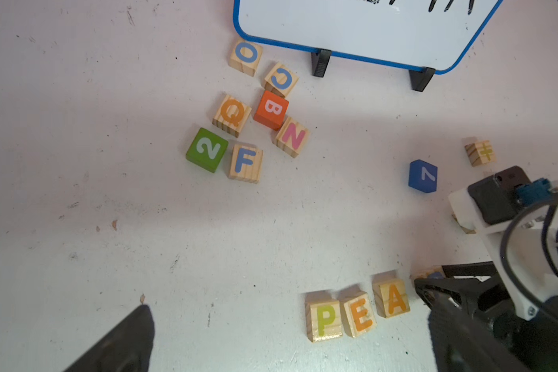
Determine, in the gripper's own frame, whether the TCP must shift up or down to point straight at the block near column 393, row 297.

down

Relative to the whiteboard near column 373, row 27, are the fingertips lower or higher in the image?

lower

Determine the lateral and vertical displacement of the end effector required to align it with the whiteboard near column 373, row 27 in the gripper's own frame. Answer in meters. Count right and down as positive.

(0.106, -0.087)

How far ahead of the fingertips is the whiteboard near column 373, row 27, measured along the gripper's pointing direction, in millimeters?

278

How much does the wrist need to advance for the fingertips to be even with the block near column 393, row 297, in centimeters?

12.4

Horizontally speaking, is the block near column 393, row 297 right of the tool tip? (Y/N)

Y

